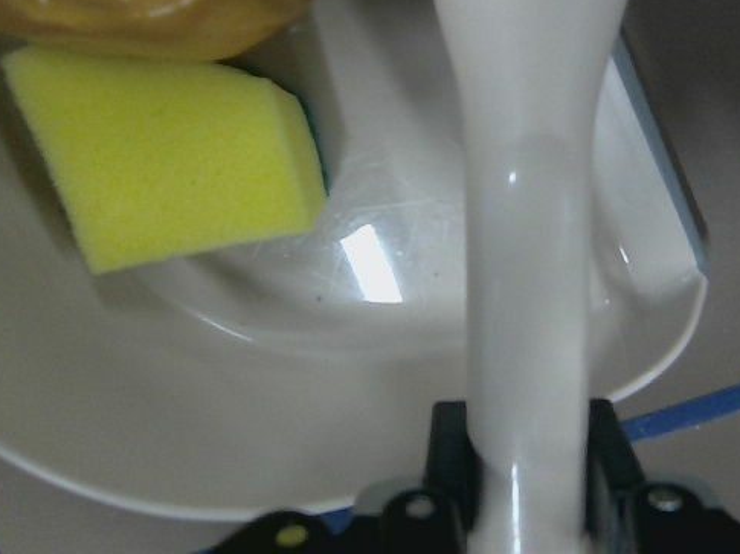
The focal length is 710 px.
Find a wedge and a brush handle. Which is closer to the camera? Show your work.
Wedge: at (177, 164), depth ≈ 15.4 cm
Brush handle: at (528, 125), depth ≈ 12.4 cm
Compare the depths: 12.4 < 15.4
Answer: brush handle
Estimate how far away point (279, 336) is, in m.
0.22
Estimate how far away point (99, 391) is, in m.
0.15
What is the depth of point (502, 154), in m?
0.12
